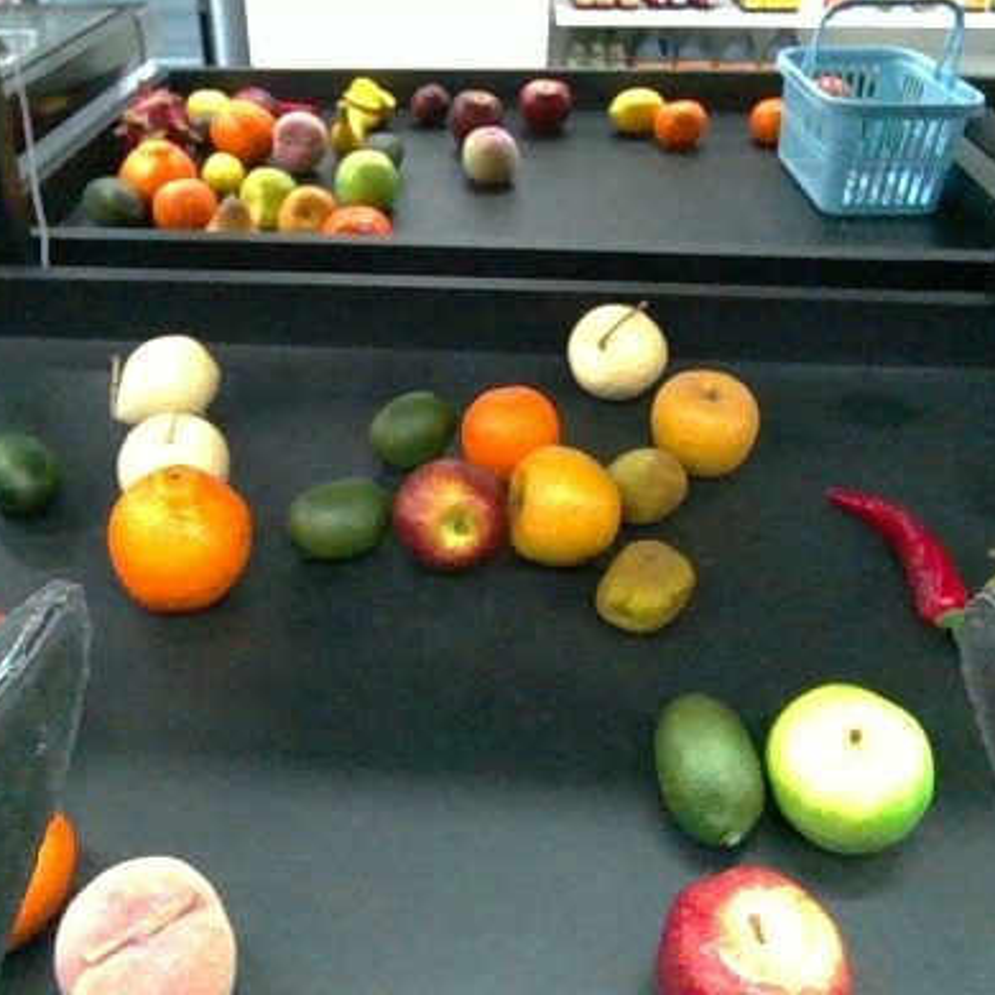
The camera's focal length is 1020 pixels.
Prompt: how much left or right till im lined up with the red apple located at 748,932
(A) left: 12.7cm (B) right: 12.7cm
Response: B

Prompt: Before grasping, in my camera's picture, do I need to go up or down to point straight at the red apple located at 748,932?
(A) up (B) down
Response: B

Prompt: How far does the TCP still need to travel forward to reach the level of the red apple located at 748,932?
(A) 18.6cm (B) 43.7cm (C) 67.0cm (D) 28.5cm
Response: A

